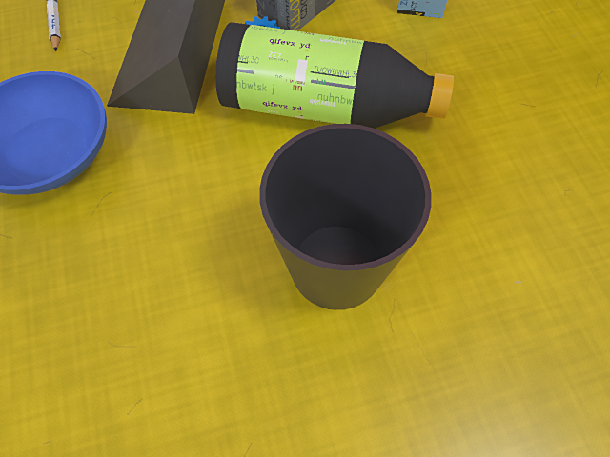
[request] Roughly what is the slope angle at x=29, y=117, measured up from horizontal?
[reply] 34 degrees.
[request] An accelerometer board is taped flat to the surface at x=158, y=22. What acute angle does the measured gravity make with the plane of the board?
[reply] 49 degrees.
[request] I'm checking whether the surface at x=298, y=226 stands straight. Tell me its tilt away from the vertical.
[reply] 8 degrees.
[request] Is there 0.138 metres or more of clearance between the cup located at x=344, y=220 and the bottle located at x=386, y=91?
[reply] No.
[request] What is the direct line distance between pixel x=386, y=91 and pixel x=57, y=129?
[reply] 0.240 metres.
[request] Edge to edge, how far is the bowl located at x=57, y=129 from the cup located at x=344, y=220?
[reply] 0.139 metres.
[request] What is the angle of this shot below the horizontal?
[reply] 62 degrees.
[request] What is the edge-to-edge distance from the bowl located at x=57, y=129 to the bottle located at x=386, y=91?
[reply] 0.078 metres.
